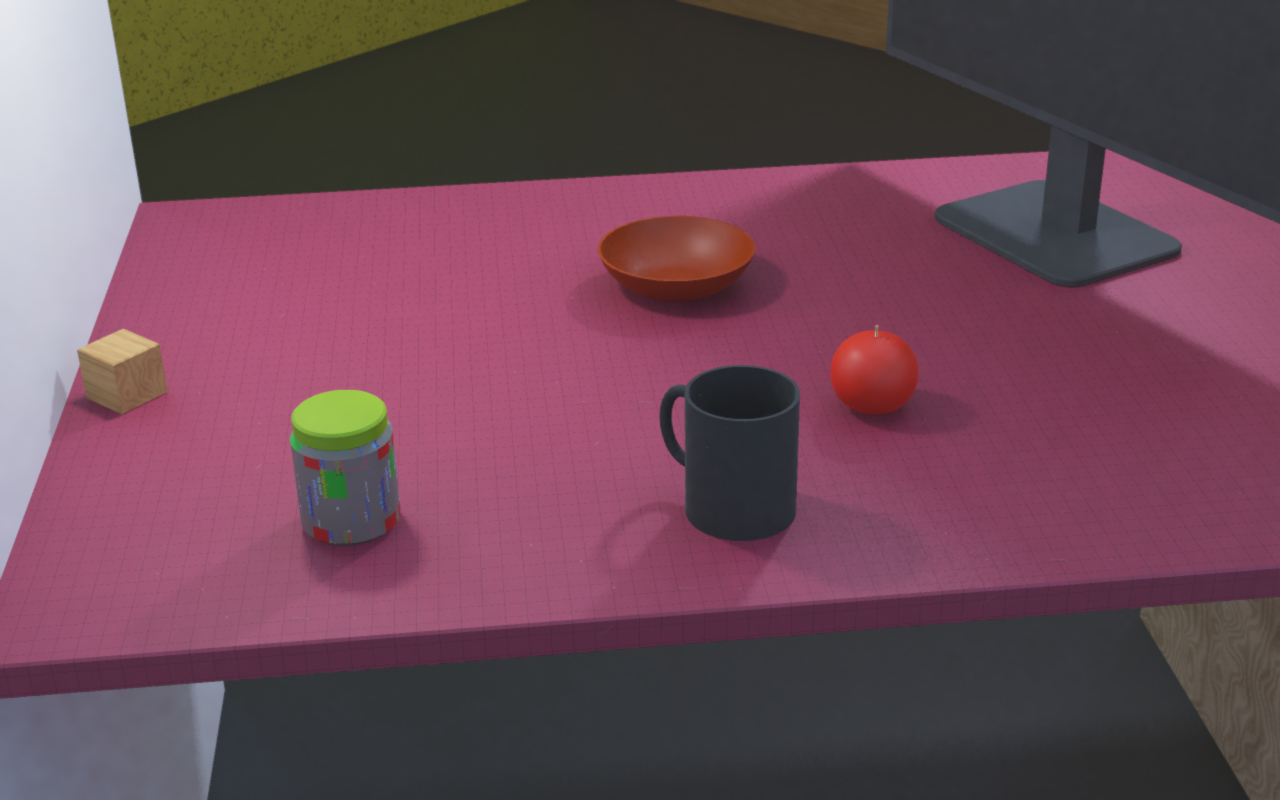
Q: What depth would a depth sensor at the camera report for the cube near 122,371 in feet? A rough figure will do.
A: 5 ft
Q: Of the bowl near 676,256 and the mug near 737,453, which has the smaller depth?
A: the mug
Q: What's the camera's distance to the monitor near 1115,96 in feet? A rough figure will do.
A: 6 ft
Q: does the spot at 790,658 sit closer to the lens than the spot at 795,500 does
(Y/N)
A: N
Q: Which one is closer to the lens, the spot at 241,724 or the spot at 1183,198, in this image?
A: the spot at 1183,198
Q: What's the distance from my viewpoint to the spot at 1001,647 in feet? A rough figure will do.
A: 8 ft
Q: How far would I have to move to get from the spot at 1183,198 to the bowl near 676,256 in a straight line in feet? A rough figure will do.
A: 2 ft
